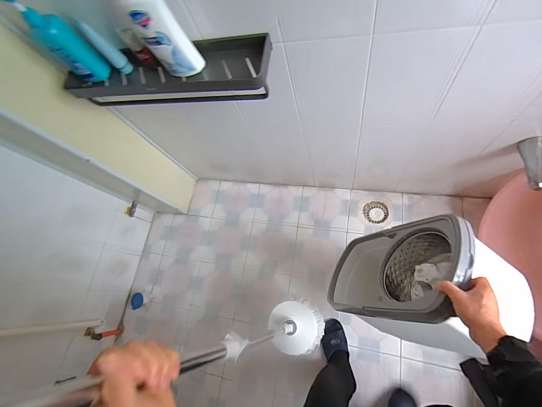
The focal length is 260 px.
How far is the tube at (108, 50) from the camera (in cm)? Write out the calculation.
Edge pixels: (77, 20), (130, 73)
Physical span ≈ 19.5 cm
Span in the image = √((130 − 77)² + (73 − 20)²) = 75 px
Distance = focal length × physical span / span in the image = 260 × 19.5 / 75 = 67.6 cm
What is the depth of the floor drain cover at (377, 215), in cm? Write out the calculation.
Edge pixels: (366, 214), (388, 214)
Physical span ≈ 11.2 cm
Span in the image = 388 − 366 = 22 px
Distance = focal length × physical span / span in the image = 260 × 11.2 / 22 = 132.4 cm
